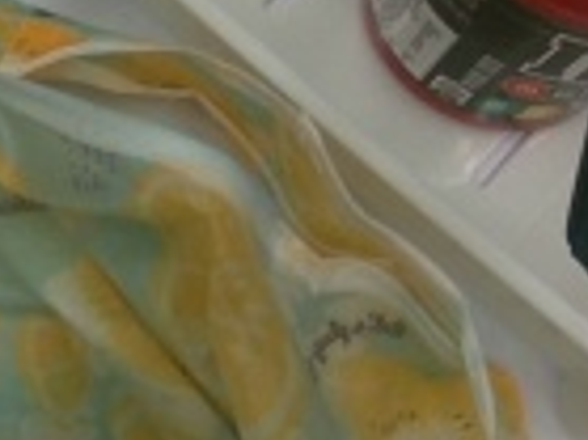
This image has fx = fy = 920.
1. Guess how far the point at (264, 69) is from the lens. (Unit: millimetres) Leave out the unit.
184
2. Checking: how far is the lemon-print bag at (61, 340) from the point at (539, 184) (millimetres)? Leave out the unit.
114
3. What's the distance to the lemon-print bag at (61, 340) from the camera position (millimetres)? Leave out the unit.
189
4. Estimate how far the point at (141, 429) lies from the point at (463, 196) in the physical scene. (Unit: millimetres) Leave out the unit.
91
